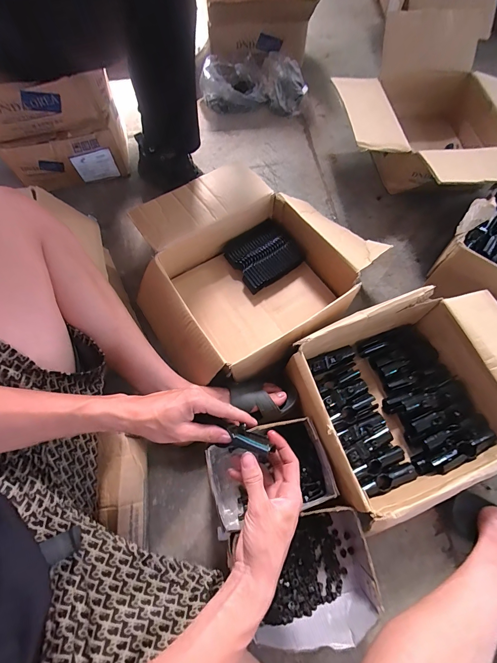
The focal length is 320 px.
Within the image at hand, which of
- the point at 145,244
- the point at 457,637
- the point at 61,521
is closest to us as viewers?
the point at 61,521

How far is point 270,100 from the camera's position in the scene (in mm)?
1031

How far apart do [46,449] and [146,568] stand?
7.53 inches

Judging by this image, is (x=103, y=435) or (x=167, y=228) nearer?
(x=103, y=435)

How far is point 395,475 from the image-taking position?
1.883 ft

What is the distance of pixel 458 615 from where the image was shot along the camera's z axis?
42.4 cm

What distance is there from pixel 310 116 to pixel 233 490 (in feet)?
3.645

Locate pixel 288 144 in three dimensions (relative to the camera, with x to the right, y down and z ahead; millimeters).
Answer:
(122, -568, 960)

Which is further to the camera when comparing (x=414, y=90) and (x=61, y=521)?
(x=414, y=90)

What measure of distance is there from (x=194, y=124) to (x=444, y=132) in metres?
0.818

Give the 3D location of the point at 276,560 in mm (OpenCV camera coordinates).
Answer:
(29, 242, 333)

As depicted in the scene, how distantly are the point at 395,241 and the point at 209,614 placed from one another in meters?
0.838

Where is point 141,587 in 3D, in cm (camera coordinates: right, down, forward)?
(-12.5, 30.0, 37.0)

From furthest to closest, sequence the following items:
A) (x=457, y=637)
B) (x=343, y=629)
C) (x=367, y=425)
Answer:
(x=367, y=425), (x=343, y=629), (x=457, y=637)

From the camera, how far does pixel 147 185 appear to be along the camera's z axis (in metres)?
0.887

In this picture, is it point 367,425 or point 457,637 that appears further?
point 367,425

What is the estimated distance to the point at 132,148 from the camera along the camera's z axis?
3.223 feet

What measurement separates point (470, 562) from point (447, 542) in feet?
0.249

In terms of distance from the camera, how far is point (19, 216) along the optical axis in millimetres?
407

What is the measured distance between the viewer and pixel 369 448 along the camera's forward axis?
59.8 centimetres

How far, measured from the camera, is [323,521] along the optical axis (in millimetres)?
560

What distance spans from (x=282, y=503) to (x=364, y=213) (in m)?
0.776

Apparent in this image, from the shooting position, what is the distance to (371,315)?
23.66 inches
